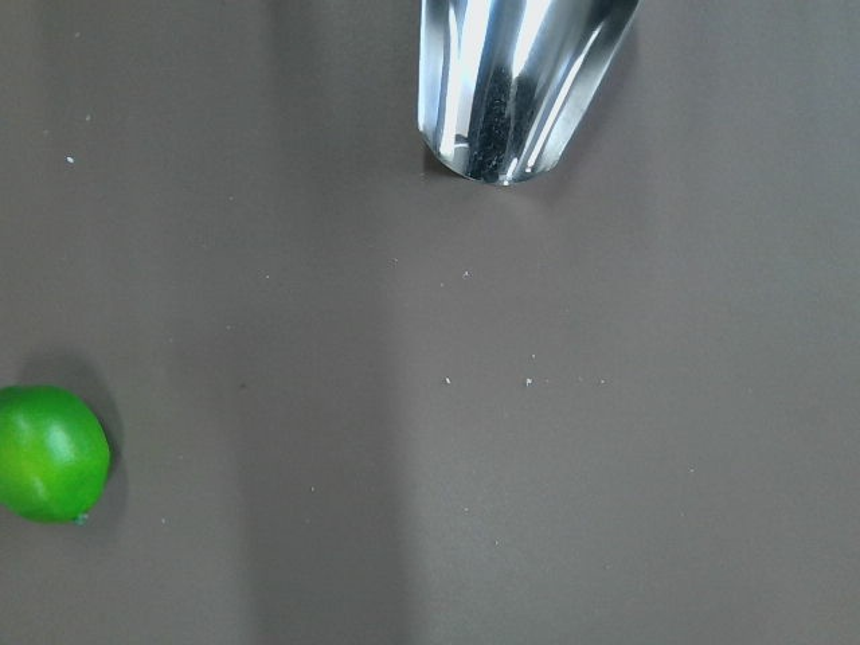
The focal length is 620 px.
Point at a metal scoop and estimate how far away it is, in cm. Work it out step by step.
Pixel: (512, 67)
Opposite edges: (419, 92), (594, 92)
Span in the image = 594 − 419 = 175 px
True span ≈ 7.9 cm
Depth = focal length × true span ÷ span in the image = 620 × 7.9 ÷ 175 = 28.0 cm
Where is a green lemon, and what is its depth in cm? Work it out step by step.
Pixel: (55, 453)
Opposite edges: (55, 387), (55, 520)
Span in the image = 520 − 387 = 133 px
True span ≈ 6.4 cm
Depth = focal length × true span ÷ span in the image = 620 × 6.4 ÷ 133 = 29.8 cm
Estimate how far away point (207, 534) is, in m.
0.331
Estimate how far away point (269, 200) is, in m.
0.316
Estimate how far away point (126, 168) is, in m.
0.319
